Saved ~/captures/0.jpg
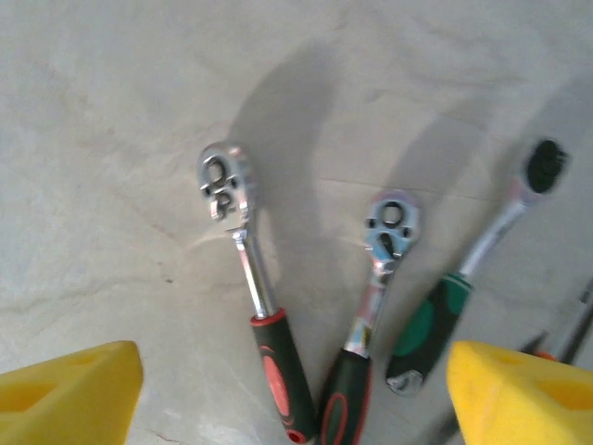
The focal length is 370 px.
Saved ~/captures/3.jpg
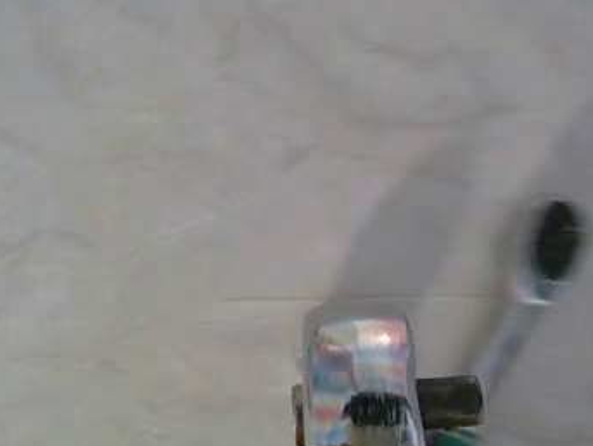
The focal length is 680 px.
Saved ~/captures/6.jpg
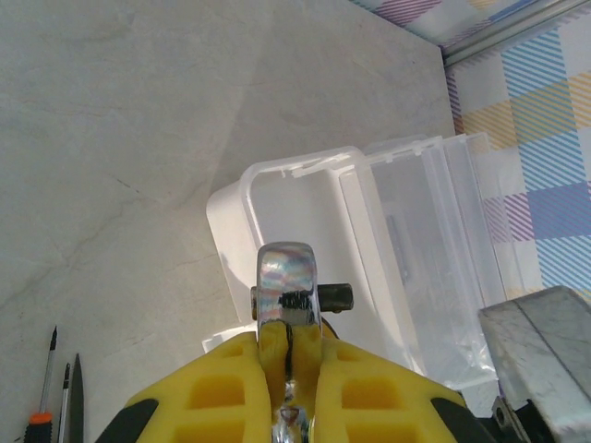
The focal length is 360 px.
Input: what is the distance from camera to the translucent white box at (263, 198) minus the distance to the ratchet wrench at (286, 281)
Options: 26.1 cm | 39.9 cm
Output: 26.1 cm
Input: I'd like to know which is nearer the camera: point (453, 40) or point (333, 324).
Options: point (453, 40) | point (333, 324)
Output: point (333, 324)
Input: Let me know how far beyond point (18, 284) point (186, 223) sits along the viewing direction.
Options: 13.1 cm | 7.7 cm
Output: 7.7 cm
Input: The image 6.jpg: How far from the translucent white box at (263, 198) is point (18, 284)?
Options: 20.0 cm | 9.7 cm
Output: 20.0 cm
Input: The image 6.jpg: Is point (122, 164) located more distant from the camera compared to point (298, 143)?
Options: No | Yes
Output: No
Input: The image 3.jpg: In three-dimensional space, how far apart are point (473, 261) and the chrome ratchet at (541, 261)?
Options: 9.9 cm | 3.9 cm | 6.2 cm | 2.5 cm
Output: 2.5 cm
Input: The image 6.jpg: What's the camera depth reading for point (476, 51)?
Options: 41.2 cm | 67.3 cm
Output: 67.3 cm
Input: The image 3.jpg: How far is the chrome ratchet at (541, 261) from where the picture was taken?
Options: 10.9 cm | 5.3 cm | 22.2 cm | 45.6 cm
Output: 22.2 cm
